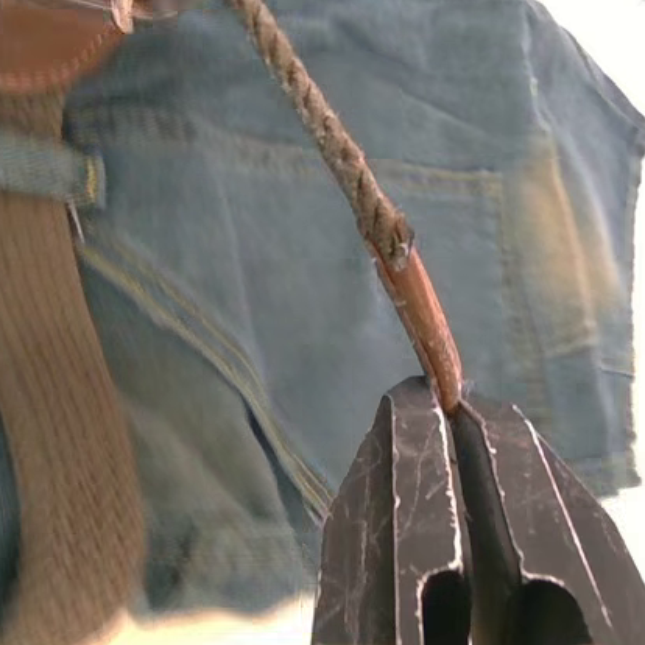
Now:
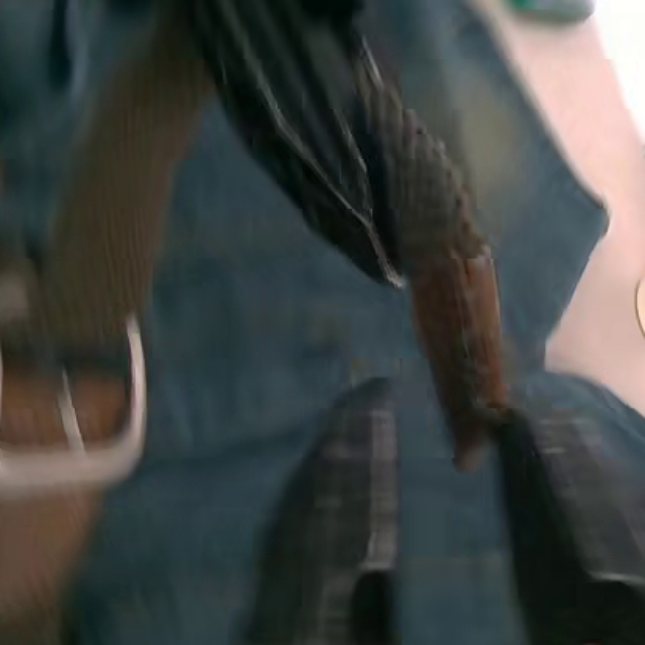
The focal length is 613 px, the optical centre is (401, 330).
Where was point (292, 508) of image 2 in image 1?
on the gripper
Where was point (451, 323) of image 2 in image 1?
moved
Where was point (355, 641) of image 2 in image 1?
on the gripper
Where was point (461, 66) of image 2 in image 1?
out of view
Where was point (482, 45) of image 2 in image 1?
out of view
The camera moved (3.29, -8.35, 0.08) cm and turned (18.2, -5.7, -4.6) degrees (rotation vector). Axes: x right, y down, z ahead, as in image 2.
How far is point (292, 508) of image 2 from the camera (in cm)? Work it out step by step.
Same point in image 1: it moves with the camera, so can't triangulate
Depth ~ 7.1 cm
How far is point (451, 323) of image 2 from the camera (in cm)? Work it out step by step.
Same point in image 1: it moved, so can't triangulate
Depth ~ 10.6 cm
